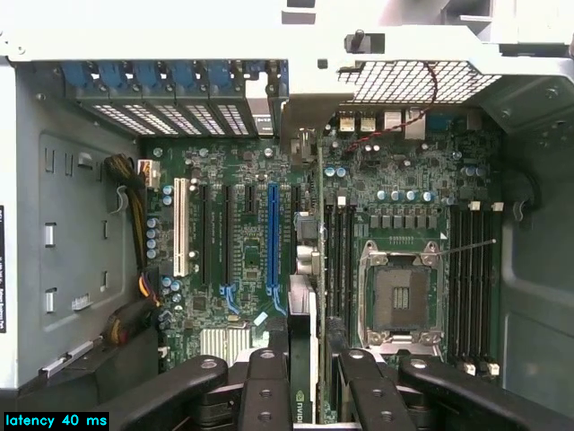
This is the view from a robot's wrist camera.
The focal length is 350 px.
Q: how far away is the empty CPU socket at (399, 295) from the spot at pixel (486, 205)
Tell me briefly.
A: roughly 4.3 inches
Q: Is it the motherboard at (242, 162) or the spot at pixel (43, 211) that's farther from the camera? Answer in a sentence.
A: The motherboard at (242, 162), it's more distant.
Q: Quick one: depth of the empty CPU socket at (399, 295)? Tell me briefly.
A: About 12.4 inches.
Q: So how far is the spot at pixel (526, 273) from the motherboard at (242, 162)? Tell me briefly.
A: Roughly 10.2 inches.
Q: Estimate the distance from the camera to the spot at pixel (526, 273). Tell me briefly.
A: Roughly 11.4 inches.
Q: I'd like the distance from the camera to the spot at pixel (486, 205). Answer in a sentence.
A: It's 12.0 inches away.
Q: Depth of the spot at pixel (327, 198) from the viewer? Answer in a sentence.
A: I'd estimate 12.3 inches.
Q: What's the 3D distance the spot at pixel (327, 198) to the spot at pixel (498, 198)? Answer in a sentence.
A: It comes to 6.1 inches.
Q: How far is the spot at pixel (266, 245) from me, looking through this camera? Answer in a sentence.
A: The depth is 12.4 inches.
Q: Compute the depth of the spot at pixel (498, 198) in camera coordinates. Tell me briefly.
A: About 12.4 inches from the camera.
